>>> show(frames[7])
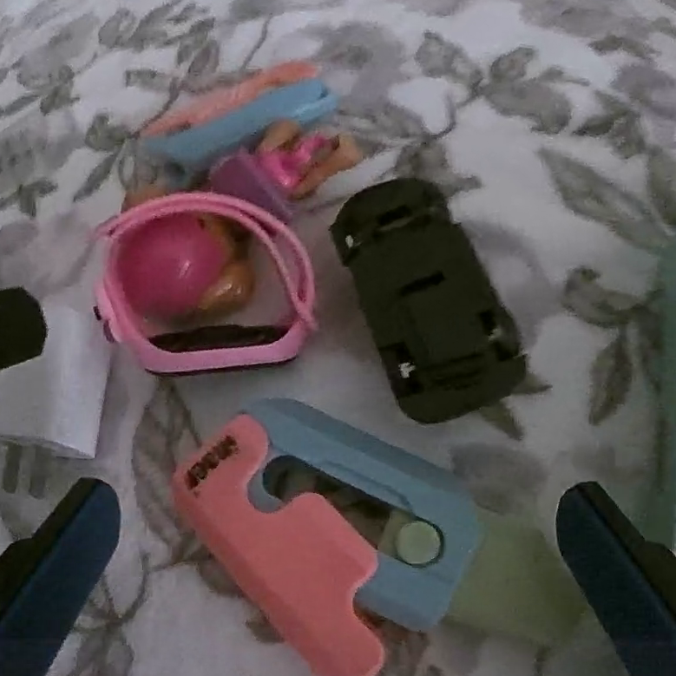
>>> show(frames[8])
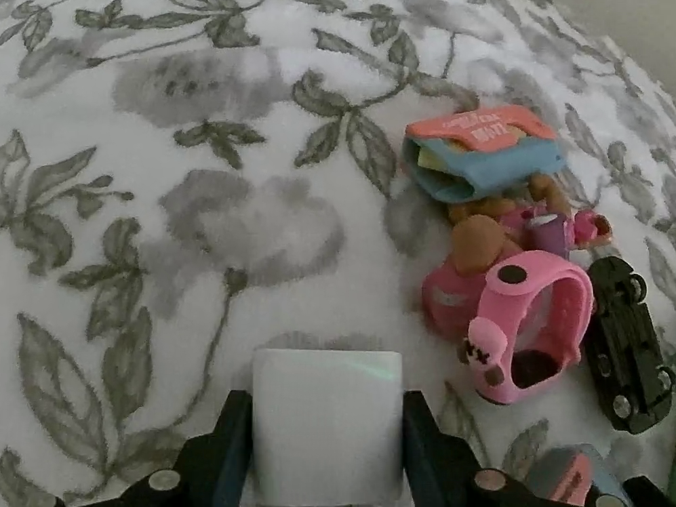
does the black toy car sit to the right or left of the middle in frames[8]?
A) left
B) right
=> B
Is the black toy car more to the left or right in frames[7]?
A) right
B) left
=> A
